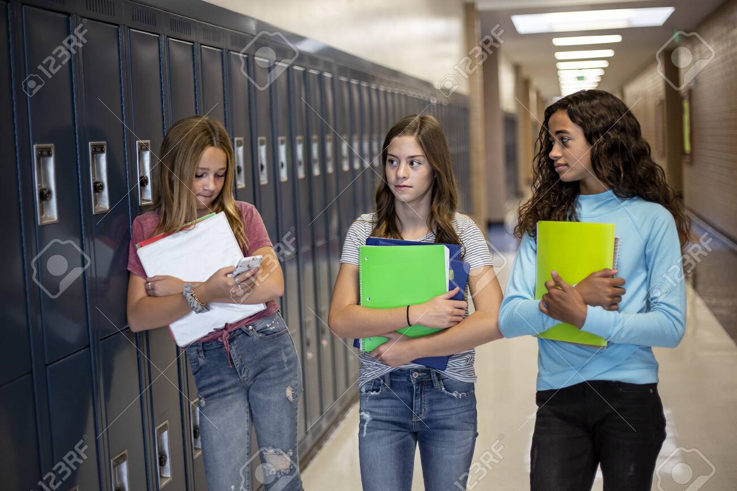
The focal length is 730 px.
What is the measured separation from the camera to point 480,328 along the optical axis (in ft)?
5.92

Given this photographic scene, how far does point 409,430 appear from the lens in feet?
6.00

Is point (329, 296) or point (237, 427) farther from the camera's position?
point (329, 296)

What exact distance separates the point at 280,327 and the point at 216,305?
9.0 inches

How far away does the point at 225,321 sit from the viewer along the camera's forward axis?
6.70ft

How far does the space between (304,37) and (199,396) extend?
2338 millimetres

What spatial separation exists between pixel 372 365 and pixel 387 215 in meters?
0.40

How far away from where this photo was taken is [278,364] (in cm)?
211

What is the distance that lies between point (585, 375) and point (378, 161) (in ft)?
12.2

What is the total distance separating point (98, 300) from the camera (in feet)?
6.69

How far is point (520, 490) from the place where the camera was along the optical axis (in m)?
3.27

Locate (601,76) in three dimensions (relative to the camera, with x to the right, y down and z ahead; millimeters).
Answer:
(7191, -5212, 22547)

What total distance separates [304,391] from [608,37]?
1168cm

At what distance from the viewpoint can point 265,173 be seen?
3.30m

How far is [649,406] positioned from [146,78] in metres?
1.74

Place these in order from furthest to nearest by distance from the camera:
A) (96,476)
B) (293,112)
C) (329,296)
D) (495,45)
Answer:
1. (495,45)
2. (329,296)
3. (293,112)
4. (96,476)

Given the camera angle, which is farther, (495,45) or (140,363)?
(495,45)

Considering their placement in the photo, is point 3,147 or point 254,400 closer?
point 3,147

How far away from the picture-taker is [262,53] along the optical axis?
129 inches

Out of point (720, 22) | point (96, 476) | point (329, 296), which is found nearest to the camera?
point (96, 476)

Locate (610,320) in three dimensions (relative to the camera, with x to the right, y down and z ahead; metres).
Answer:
(0.55, 0.17, 1.67)

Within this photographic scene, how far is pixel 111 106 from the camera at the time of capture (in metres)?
2.11

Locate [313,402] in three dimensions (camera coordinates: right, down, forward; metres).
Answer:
(-0.29, 0.84, 3.92)
